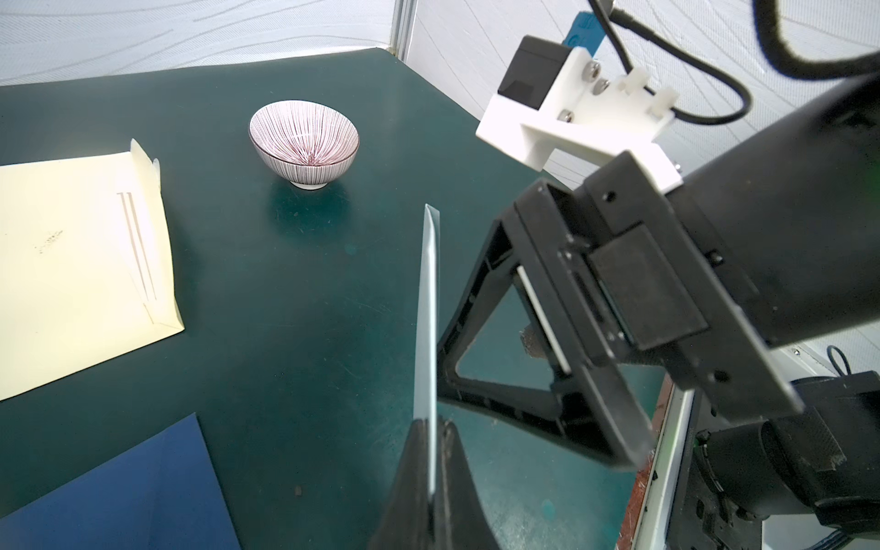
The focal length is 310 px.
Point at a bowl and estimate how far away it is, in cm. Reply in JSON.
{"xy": [304, 136], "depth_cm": 37.6}
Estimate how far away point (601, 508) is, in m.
0.253
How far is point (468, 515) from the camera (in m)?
0.061
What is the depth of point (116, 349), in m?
0.224
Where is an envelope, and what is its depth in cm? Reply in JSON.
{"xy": [148, 501], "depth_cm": 18.5}
